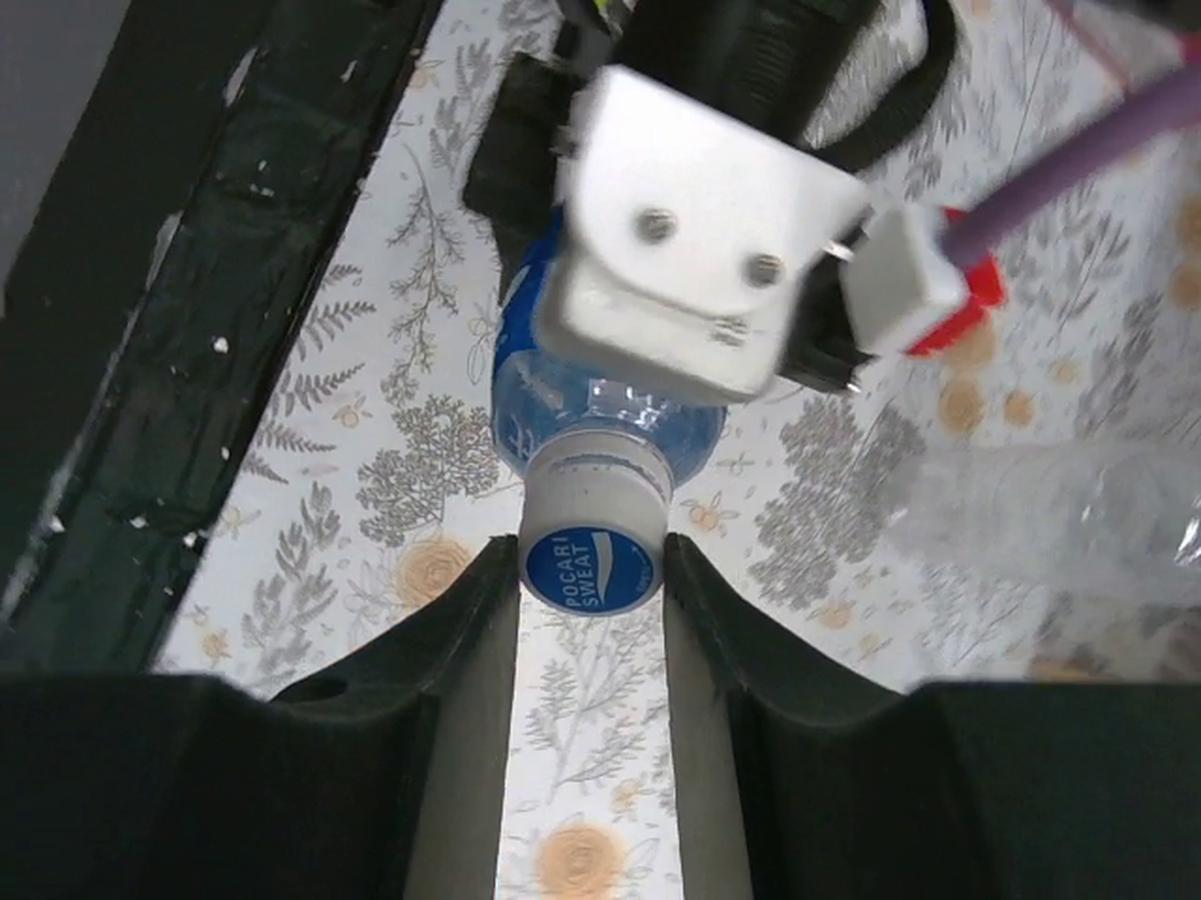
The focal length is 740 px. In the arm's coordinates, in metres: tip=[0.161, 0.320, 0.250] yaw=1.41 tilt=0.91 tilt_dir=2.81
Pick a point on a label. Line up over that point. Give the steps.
Label: at (586, 570)
Where the gripper would land: (594, 552)
Offset right in the image: about -0.004 m
Offset up in the image: about -0.003 m
Image right, in the arm's axes = (cos(yaw), sin(yaw)) = (cos(1.41), sin(1.41)) = (0.160, 0.987)
Image up, in the arm's axes = (-sin(yaw), cos(yaw)) = (-0.987, 0.160)
Move = offset right * image right + offset up * image up = -0.004 * (0.160, 0.987) + (-0.003) * (-0.987, 0.160) = (0.002, -0.004) m
Target = tip + move = (0.161, 0.320) + (0.002, -0.004) = (0.163, 0.316) m
Length of the move = sqrt(0.002^2 + (-0.004)^2) = 0.004 m
Lined up already (within 0.02 m)? 0.004 < 0.02, so yes
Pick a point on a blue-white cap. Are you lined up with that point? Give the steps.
Blue-white cap: at (597, 486)
Where the gripper would land: (594, 552)
Offset right in the image: about -0.001 m
Offset up in the image: about 0.013 m
Image right, in the arm's axes = (cos(yaw), sin(yaw)) = (cos(1.41), sin(1.41)) = (0.160, 0.987)
Image up, in the arm's axes = (-sin(yaw), cos(yaw)) = (-0.987, 0.160)
Move = offset right * image right + offset up * image up = -0.001 * (0.160, 0.987) + 0.013 * (-0.987, 0.160) = (-0.013, 0.001) m
Target = tip + move = (0.161, 0.320) + (-0.013, 0.001) = (0.148, 0.321) m
Length of the move = sqrt((-0.013)^2 + 0.001^2) = 0.013 m
Lined up (within 0.02 m)? 0.013 < 0.02, so yes
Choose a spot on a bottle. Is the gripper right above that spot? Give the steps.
Bottle: at (603, 449)
Where the gripper would land: (594, 552)
Offset right in the image: about 0.001 m
Offset up in the image: about 0.020 m
Image right, in the arm's axes = (cos(yaw), sin(yaw)) = (cos(1.41), sin(1.41)) = (0.160, 0.987)
Image up, in the arm's axes = (-sin(yaw), cos(yaw)) = (-0.987, 0.160)
Move = offset right * image right + offset up * image up = 0.001 * (0.160, 0.987) + 0.020 * (-0.987, 0.160) = (-0.020, 0.004) m
Target = tip + move = (0.161, 0.320) + (-0.020, 0.004) = (0.141, 0.324) m
Length of the move = sqrt((-0.020)^2 + 0.004^2) = 0.02040 m
Lined up (within 0.02 m)? 0.02040 >= 0.02, so no
